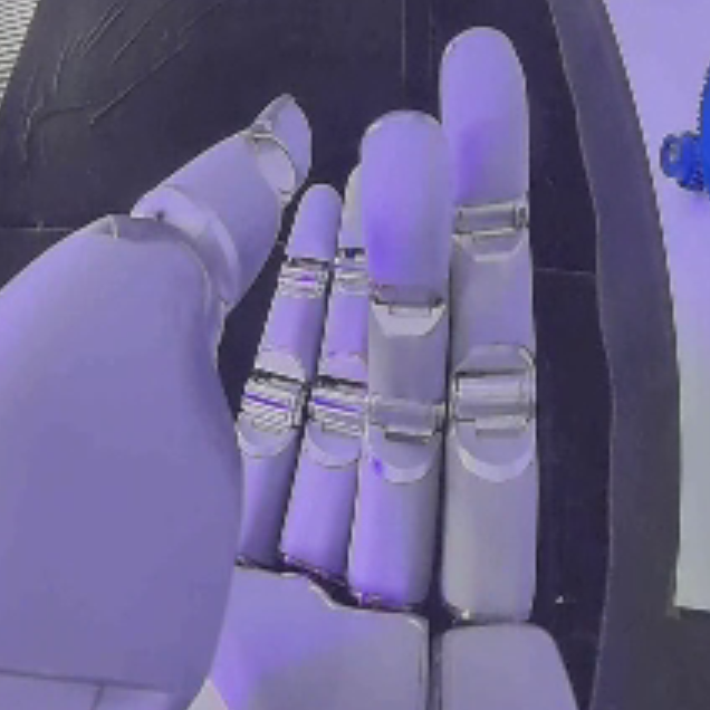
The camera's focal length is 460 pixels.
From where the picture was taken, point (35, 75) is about 896 mm away.
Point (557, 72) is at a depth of 834 mm.
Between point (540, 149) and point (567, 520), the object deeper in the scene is point (540, 149).
